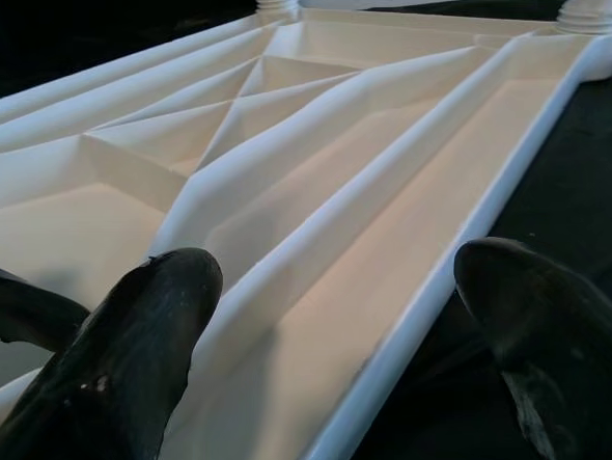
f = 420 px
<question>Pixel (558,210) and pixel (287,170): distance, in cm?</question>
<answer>Around 13.4 cm.</answer>
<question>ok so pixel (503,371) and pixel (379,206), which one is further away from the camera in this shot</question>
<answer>Pixel (379,206).</answer>
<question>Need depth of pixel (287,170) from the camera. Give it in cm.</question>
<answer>Around 22.3 cm.</answer>
